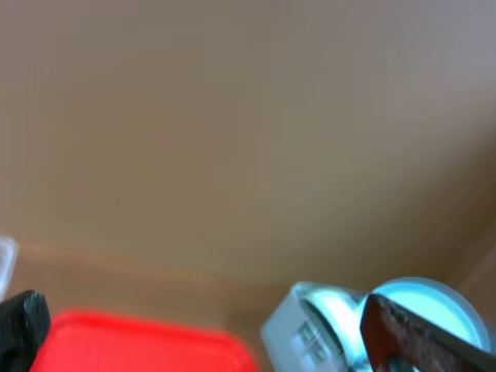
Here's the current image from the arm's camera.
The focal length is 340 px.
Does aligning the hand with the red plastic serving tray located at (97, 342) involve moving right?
Nope.
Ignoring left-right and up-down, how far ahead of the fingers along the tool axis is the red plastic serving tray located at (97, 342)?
239 mm.
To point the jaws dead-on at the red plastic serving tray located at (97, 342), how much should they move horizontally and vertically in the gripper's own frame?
138 mm to the left; 298 mm down.
